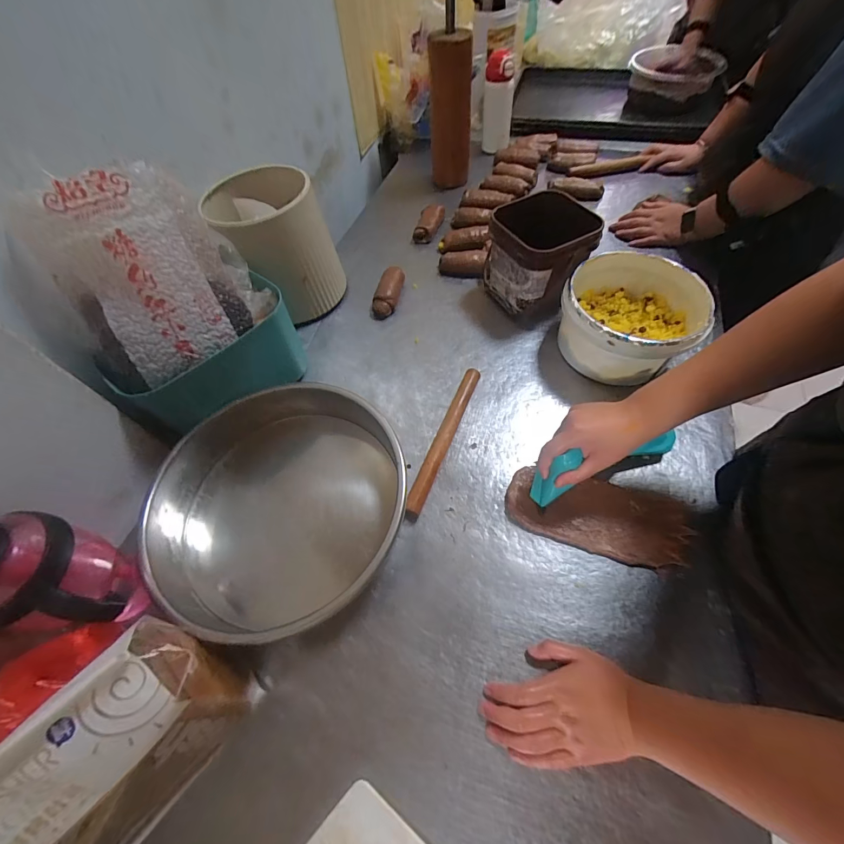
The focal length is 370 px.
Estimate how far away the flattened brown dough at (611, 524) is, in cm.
49.3
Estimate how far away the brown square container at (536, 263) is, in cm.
66.0
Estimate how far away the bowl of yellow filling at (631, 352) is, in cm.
59.2
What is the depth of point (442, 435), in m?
0.543
